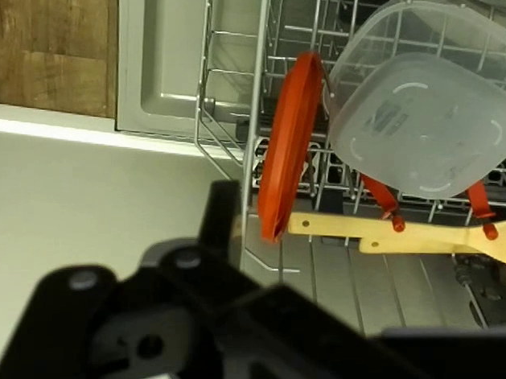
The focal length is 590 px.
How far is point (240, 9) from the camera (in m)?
0.868
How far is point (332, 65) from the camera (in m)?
0.537
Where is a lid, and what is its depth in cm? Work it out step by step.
Position in the image: (290, 148)
Endpoints: (269, 141), (308, 151)
Span in pixels = sqrt((308 - 269)**2 + (151 - 141)**2) = 40 px
Real span ~ 3.4 cm
Depth = focal length * real span / span in pixels = 590 * 3.4 / 40 = 50.1 cm
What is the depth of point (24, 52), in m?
1.053
